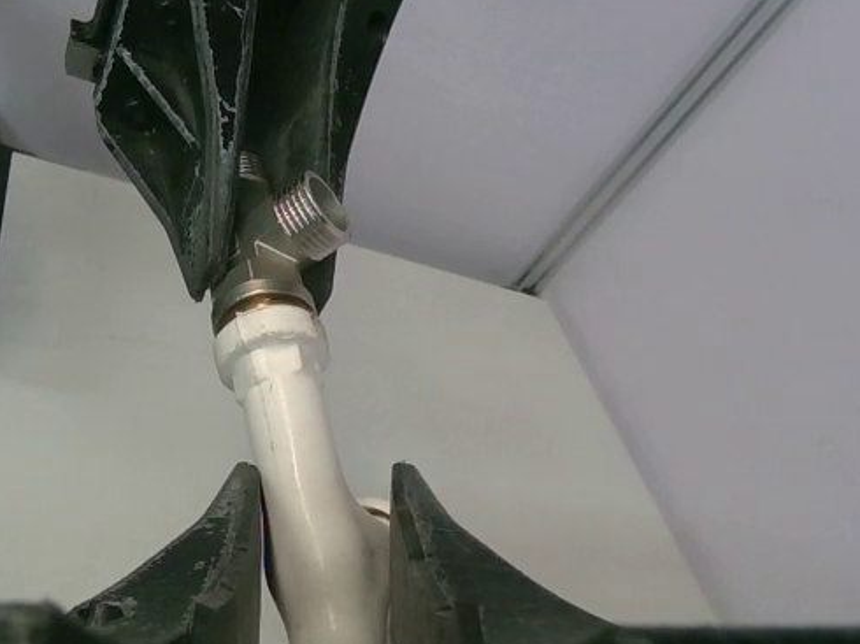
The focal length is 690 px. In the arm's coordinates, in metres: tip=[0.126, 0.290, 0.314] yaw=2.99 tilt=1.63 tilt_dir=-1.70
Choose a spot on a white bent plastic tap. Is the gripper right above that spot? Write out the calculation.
White bent plastic tap: pixel (315, 544)
Going straight down, the gripper lands at: (330, 478)
Error right in the image ≈ -0.005 m
Error up in the image ≈ -0.020 m
Image right, in the arm's axes = (cos(yaw), sin(yaw)) = (cos(2.99), sin(2.99)) = (-0.989, 0.151)
Image up, in the arm's axes = (-sin(yaw), cos(yaw)) = (-0.151, -0.989)
Move = error right · image right + error up · image up = -0.005 · (-0.989, 0.151) + (-0.020) · (-0.151, -0.989) = (0.008, 0.019) m
New position = tip + move = (0.126, 0.290) + (0.008, 0.019) = (0.134, 0.309) m
Distance to move = √(0.008² + 0.019²) = 0.021 m
Lined up (within 0.02 m)? 0.021 ≥ 0.02, so no
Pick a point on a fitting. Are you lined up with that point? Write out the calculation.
Fitting: pixel (281, 244)
Going straight down, the gripper lands at: (330, 478)
Error right in the image ≈ -0.021 m
Error up in the image ≈ 0.051 m
Image right, in the arm's axes = (cos(yaw), sin(yaw)) = (cos(2.99), sin(2.99)) = (-0.989, 0.151)
Image up, in the arm's axes = (-sin(yaw), cos(yaw)) = (-0.151, -0.989)
Move = error right · image right + error up · image up = -0.021 · (-0.989, 0.151) + 0.051 · (-0.151, -0.989) = (0.013, -0.054) m
New position = tip + move = (0.126, 0.290) + (0.013, -0.054) = (0.139, 0.236) m
Distance to move = √(0.013² + (-0.054)²) = 0.056 m
Lined up (within 0.02 m)? 0.056 ≥ 0.02, so no
